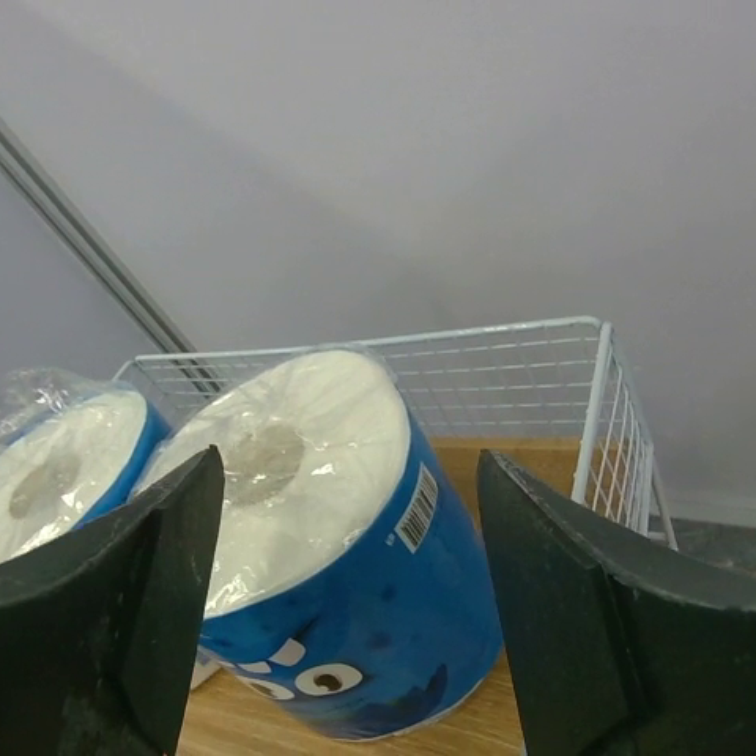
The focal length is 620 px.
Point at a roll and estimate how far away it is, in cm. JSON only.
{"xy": [352, 610], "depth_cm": 17.5}
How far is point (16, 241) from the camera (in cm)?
72.6
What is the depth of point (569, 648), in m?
0.089
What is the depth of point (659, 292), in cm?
50.2
